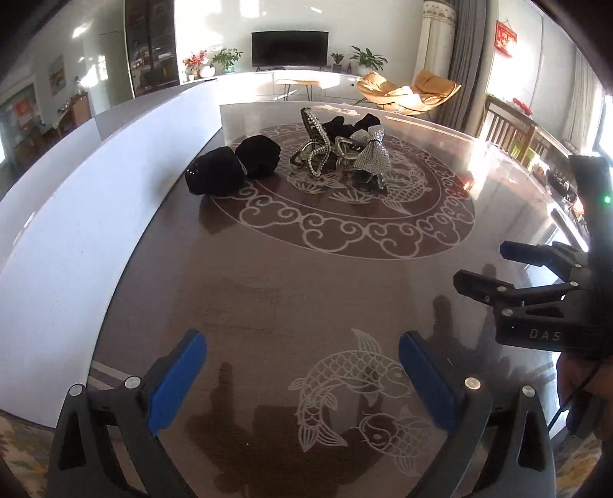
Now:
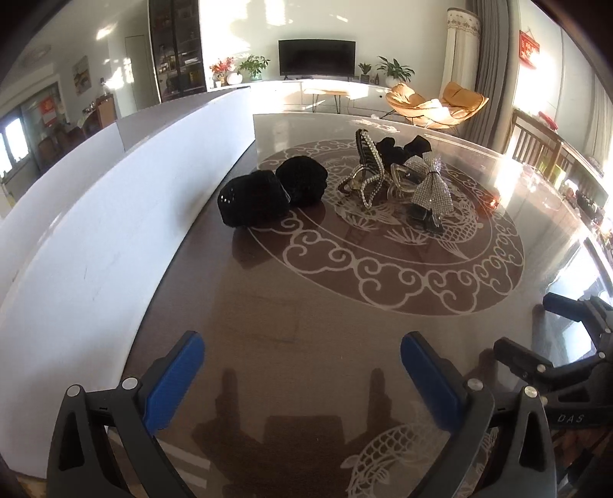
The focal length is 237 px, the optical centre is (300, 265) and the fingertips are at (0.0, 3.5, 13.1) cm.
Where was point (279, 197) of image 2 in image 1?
[237, 170]
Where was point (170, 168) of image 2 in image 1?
[144, 152]
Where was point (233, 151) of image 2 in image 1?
[201, 137]
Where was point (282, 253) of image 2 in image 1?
[239, 214]
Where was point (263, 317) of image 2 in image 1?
[220, 262]
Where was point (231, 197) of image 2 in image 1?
[195, 170]
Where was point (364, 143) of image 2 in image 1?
[309, 120]
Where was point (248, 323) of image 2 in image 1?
[208, 268]
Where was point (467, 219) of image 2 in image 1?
[415, 184]
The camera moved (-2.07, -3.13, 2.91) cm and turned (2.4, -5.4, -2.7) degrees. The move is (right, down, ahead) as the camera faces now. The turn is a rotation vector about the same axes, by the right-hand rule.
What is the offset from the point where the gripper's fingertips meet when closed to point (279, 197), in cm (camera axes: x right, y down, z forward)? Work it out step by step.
In image 1: (237, 170)
Lens distortion: too large to triangulate
Depth by eye ≈ 19.1 cm
Right of the camera ≈ -1.7 cm
Down from the camera ≈ -5.7 cm
Offset = (right, down, depth) - fingertips = (-1.7, -5.7, 19.1) - (0.0, 3.5, 13.1) = (-1.7, -9.2, 6.0) cm
Between the fingers? no
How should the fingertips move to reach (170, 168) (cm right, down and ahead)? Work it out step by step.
In image 1: (144, 152)
Lens distortion: too large to triangulate
Depth by eye ≈ 16.1 cm
Right of the camera ≈ -10.6 cm
Down from the camera ≈ -8.0 cm
Offset = (right, down, depth) - fingertips = (-10.6, -8.0, 16.1) - (0.0, 3.5, 13.1) = (-10.6, -11.5, 3.0) cm
Between the fingers? no
